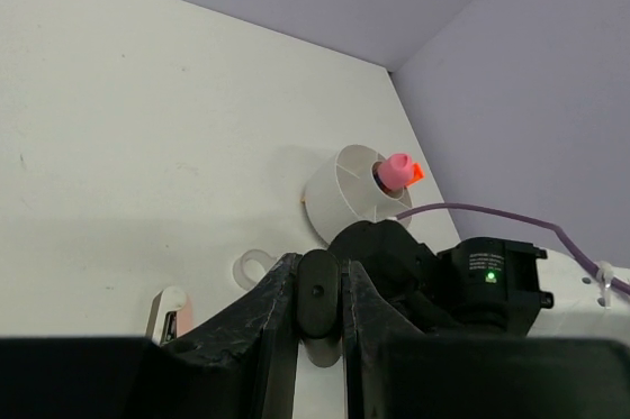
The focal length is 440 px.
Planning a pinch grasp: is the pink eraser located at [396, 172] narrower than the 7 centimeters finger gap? Yes.
